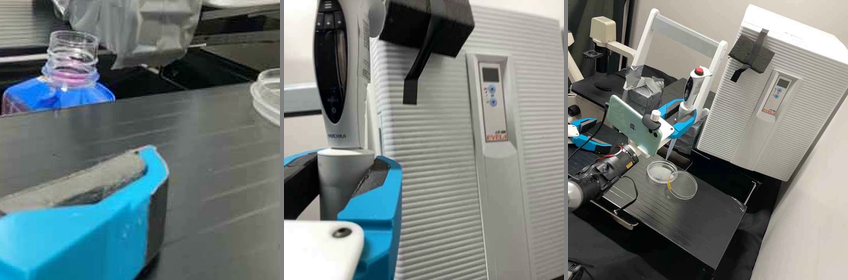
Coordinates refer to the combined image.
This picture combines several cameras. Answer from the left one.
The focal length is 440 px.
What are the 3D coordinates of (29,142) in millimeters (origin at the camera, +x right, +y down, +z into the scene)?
(-56, 1, 223)

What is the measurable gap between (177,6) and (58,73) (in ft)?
0.573

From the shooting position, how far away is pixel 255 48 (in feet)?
2.409

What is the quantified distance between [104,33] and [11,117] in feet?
0.648

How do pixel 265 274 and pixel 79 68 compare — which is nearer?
pixel 265 274

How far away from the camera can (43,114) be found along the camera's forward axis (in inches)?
10.04

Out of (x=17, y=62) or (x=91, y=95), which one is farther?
(x=17, y=62)

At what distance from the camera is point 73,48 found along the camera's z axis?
30.2cm

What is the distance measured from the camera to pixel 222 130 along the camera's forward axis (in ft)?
0.915

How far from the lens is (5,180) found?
0.189 m

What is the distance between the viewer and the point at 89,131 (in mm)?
246

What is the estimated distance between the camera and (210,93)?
13.40 inches

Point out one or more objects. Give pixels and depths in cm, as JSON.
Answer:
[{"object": "open-necked bottle", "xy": [65, 79], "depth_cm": 29.5}]

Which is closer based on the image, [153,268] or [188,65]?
[153,268]

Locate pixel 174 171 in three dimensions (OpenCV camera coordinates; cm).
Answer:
(1.7, 1.5, 22.1)

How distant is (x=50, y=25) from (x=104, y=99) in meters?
0.219

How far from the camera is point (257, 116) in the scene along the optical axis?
31.1 cm
